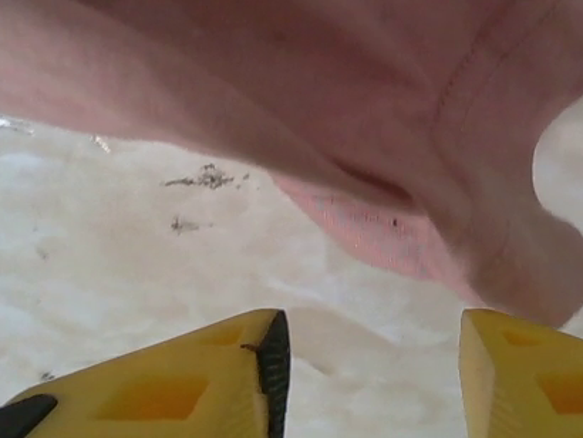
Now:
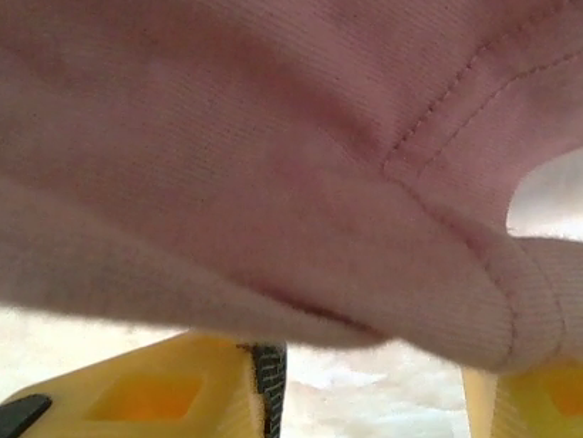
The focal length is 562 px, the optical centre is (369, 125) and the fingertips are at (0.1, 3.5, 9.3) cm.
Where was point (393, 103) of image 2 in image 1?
[429, 77]
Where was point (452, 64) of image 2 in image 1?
[460, 50]
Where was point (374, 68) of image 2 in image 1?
[411, 54]
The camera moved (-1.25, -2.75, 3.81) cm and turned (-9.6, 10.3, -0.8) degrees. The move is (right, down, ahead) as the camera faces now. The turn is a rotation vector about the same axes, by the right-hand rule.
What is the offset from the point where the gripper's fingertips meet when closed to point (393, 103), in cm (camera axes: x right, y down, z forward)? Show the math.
Match in image 1: (429, 77)
Lens distortion: small
With the camera's turn undone = (429, 77) rotated by (9.6, -10.3, 0.8) degrees = (329, -20)
Disparity in y = -20 - 103 = -123 px
Pixels from centre = -20 - 125 = -145 px
Depth = (focal length * move down - pixels from centre * move ahead) / disparity = (562 * (-2.75) - (-145) * 3.81) / (-123) = (-1545.5 - (-552.45)) / (-123) = -993.05 / (-123) = 8.1 cm
Right of the camera = (x - centre x) * depth / focal length = (393 - 369) * 8.1 / 562 = 0.3 cm
Down from the camera = (y - centre y) * depth / focal length = (103 - 125) * 8.1 / 562 = -0.3 cm
Offset = (right, down, depth) - fingertips = (0.3, -0.3, 8.1) - (0.1, 3.5, 9.3) = (0.2, -3.8, -1.2) cm
Between the fingers? no
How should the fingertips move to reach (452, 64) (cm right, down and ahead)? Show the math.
Match in image 1: (460, 50)
Lens distortion: small
With the camera's turn undone = (460, 50) rotated by (9.6, -10.3, 0.8) degrees = (361, -47)
Disparity in y = -47 - 64 = -111 px
Pixels from centre = -47 - 125 = -172 px
Depth = (focal length * move down - pixels from centre * move ahead) / disparity = (562 * (-2.75) - (-172) * 3.81) / (-111) = (-1545.5 - (-655.32)) / (-111) = -890.18 / (-111) = 8.0 cm
Right of the camera = (x - centre x) * depth / focal length = (452 - 369) * 8.0 / 562 = 1.2 cm
Down from the camera = (y - centre y) * depth / focal length = (64 - 125) * 8.0 / 562 = -0.9 cm
Offset = (right, down, depth) - fingertips = (1.2, -0.9, 8.0) - (0.1, 3.5, 9.3) = (1.1, -4.4, -1.3) cm
Between the fingers? no
